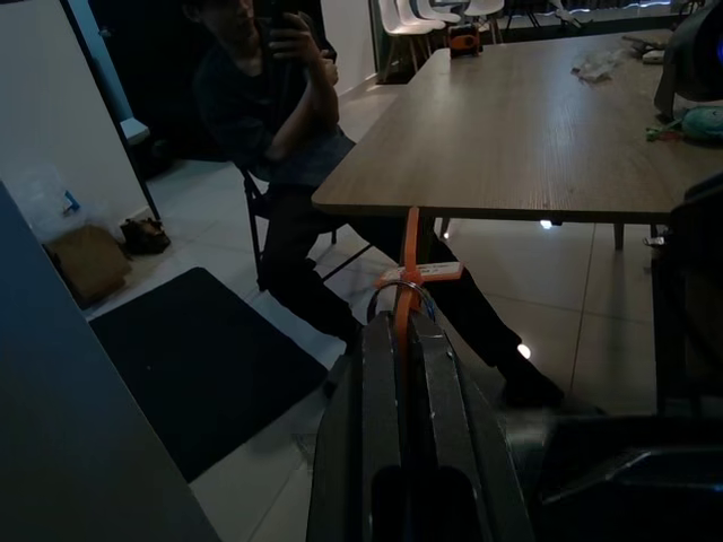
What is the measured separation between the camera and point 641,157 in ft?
2.143

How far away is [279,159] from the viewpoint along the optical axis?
132.2 centimetres

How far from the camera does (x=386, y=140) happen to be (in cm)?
85.7

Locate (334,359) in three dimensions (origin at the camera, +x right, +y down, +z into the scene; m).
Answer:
(-0.081, 0.256, 1.304)

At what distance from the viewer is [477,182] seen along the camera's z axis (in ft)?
2.186

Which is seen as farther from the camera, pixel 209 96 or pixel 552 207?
pixel 209 96

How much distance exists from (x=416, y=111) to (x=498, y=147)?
10.97 inches

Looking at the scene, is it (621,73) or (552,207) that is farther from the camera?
(621,73)

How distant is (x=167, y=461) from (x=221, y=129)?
1157 millimetres

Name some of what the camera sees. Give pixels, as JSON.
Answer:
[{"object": "orange strap", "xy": [407, 265]}]

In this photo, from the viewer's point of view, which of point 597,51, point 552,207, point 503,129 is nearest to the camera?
point 552,207

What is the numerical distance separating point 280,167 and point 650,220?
3.256 feet

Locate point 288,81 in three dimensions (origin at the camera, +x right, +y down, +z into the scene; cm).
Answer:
(-21.9, -55.5, 132.4)

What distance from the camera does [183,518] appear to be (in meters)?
0.319

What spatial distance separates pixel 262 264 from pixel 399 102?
0.491m

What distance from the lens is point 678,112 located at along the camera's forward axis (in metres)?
0.733

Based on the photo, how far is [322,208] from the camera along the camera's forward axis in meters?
0.684

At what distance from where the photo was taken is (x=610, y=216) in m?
0.554
